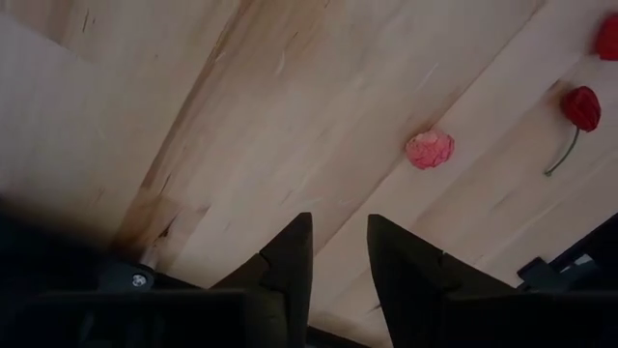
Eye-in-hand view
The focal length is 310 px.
What's the left-right separation from the fingertips to the pink berry?
A. left 6.3 centimetres
B. right 6.3 centimetres
Answer: B.
How far is the pink berry in front of your fingers, counting only the direction they point?
A. 9.2 centimetres
B. 15.7 centimetres
Answer: A.
